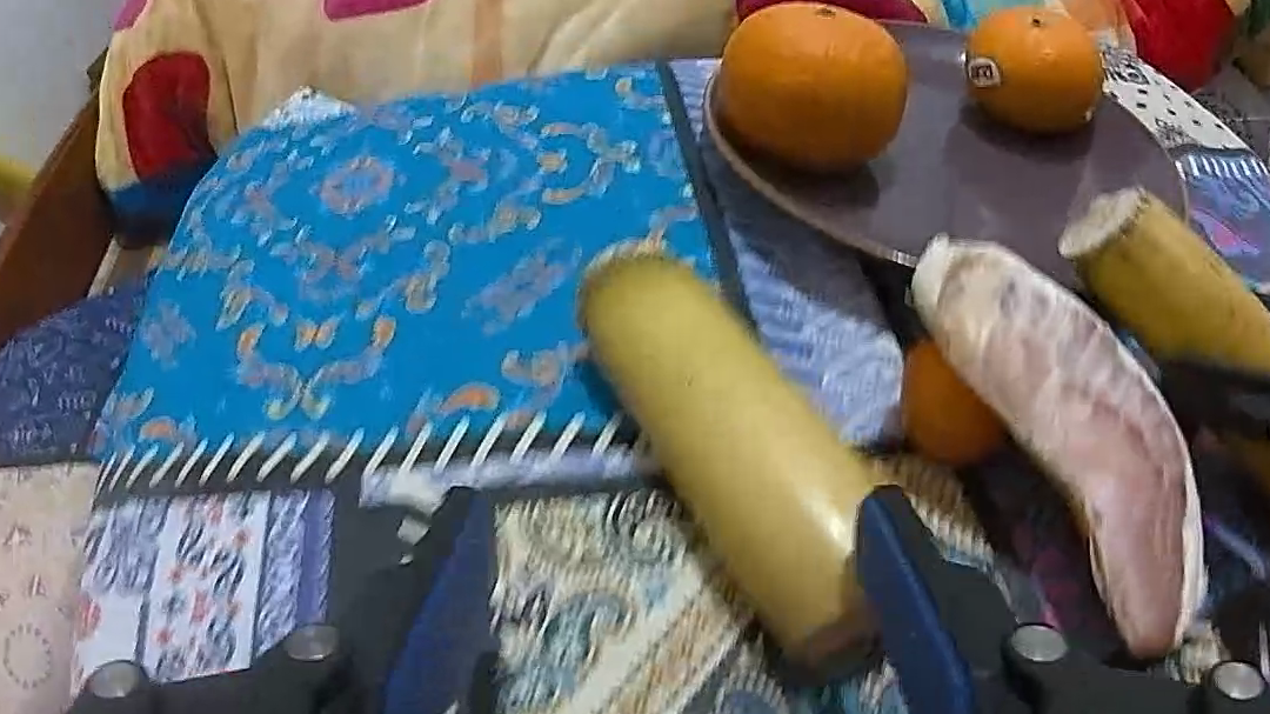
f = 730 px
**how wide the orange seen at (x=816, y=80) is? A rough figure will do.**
6 cm

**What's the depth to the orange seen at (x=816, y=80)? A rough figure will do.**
22 cm

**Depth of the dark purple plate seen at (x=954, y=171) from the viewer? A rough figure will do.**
26 cm

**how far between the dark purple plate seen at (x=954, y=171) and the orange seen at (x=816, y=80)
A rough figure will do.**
8 cm

